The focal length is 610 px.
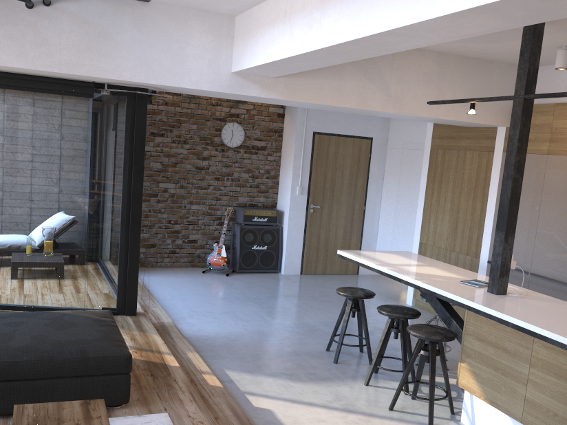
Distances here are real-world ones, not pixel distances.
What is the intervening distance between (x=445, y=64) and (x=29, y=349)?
448 centimetres

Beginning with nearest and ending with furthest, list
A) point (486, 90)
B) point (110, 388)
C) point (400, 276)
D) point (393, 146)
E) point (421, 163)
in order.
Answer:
point (110, 388) < point (400, 276) < point (486, 90) < point (421, 163) < point (393, 146)

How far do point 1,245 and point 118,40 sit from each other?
7.02 feet

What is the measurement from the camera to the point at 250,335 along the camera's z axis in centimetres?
594

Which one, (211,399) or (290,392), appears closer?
(211,399)

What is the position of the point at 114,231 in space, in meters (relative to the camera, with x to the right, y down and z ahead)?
(-1.52, 0.17, 5.49)

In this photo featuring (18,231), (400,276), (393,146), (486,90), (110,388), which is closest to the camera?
(110,388)

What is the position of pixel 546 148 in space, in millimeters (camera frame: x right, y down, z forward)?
(2514, -606, 5883)

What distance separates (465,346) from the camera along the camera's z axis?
420 cm

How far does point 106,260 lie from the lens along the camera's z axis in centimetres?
551

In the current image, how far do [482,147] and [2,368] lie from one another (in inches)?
207

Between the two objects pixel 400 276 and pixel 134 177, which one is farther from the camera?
pixel 134 177

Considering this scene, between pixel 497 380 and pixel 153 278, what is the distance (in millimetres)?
5200

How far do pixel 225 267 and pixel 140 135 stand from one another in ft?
11.6

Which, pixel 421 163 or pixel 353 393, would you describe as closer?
pixel 353 393

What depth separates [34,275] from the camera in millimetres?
5461

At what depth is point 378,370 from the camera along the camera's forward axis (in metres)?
5.17

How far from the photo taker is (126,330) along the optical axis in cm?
512

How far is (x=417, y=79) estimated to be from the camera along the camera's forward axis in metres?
5.83

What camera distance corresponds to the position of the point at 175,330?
219 inches

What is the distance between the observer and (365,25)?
10.3 feet

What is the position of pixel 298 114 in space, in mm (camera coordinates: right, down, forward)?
(211, -1398, 8793)

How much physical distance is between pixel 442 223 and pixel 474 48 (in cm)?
235
